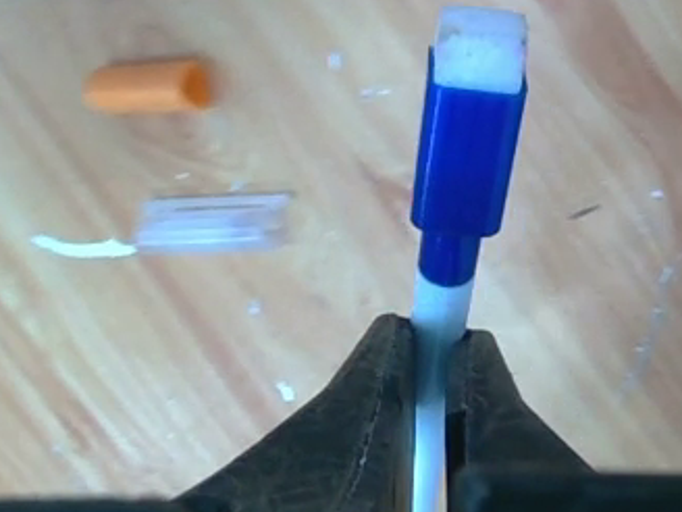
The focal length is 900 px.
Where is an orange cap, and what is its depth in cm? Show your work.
Location: (134, 88)
Endpoints: (83, 91), (208, 83)
Apparent size = √((208 - 83)² + (91 - 83)²) = 125 px
Real size ≈ 3.3 cm
Distance from the camera = focal length · real size / apparent size = 900 · 3.3 / 125 = 23.8 cm
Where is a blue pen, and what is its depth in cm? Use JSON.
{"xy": [477, 78], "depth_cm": 11.2}
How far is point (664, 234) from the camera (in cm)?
20.6
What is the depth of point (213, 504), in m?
0.074
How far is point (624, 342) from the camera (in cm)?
21.9
